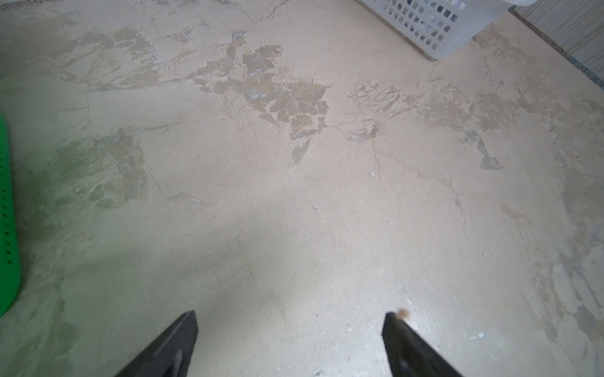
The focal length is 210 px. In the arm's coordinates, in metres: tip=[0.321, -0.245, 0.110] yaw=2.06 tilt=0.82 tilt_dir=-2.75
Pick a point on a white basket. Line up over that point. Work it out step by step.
White basket: pixel (439, 24)
Spot straight below the gripper: (276, 284)
Offset right in the image ~ 0.216 m
Offset up in the image ~ 0.300 m
Image right, in the arm's axes = (cos(yaw), sin(yaw)) = (cos(2.06), sin(2.06)) = (-0.470, 0.883)
Image up, in the arm's axes = (-sin(yaw), cos(yaw)) = (-0.883, -0.470)
Move = offset right * image right + offset up * image up = 0.216 * (-0.470, 0.883) + 0.300 * (-0.883, -0.470) = (-0.366, 0.050) m
Goal = tip + move = (0.321, -0.245) + (-0.366, 0.050) = (-0.045, -0.195) m
Length of the move = sqrt((-0.366)**2 + 0.050**2) = 0.369 m
Already lined up (within 0.02 m)? 0.369 >= 0.02, so no
